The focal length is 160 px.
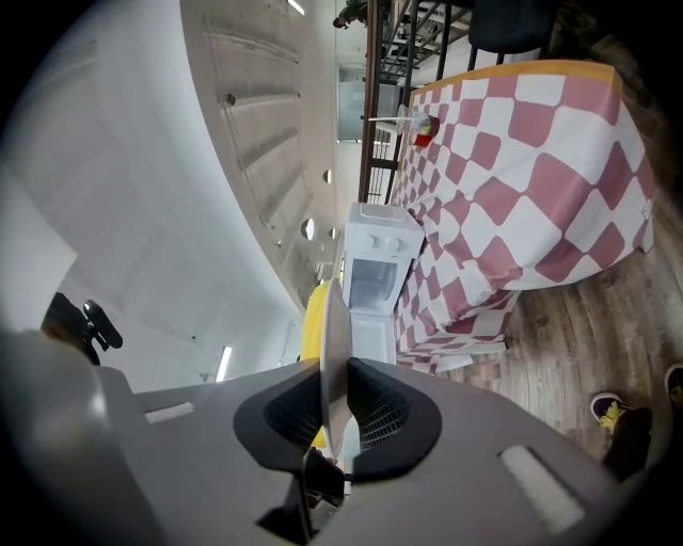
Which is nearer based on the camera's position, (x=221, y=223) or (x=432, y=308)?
(x=432, y=308)

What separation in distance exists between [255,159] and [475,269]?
450.1 centimetres

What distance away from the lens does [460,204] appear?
0.939ft

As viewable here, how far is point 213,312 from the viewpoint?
8.380 feet

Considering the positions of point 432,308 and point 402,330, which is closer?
point 432,308

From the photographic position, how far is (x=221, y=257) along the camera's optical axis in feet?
6.92

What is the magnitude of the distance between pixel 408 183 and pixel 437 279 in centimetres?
55.8

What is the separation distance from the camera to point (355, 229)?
0.47 meters

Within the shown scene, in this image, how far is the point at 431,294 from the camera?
402 millimetres

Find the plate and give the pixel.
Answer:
[333,340]

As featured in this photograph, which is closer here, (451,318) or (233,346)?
(451,318)

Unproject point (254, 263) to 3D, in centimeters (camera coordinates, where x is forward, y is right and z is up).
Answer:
(217.3, -127.9, 16.9)

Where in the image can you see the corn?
(311, 321)

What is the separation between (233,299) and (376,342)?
3412 millimetres

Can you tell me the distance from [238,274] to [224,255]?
51.4 centimetres

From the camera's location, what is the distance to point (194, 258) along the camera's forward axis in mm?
2175

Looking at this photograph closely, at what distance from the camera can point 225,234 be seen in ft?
5.54

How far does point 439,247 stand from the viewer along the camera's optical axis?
38.0 cm

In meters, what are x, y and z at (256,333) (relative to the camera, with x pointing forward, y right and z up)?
(3.279, -1.937, -1.306)
